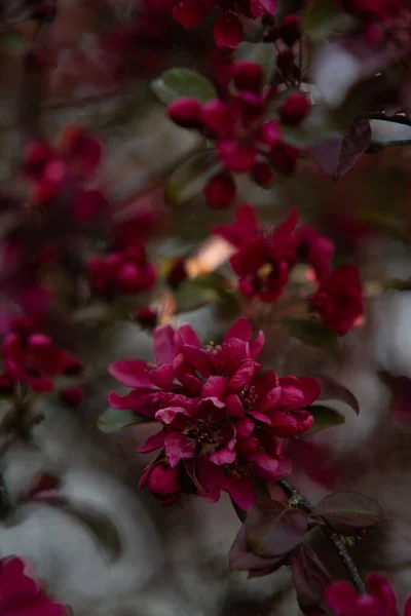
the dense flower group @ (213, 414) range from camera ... 0.371m
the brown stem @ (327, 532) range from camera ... 0.371m
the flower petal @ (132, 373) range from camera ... 0.400m
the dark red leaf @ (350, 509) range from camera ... 0.367m
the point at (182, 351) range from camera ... 0.382m
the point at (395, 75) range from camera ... 0.391m
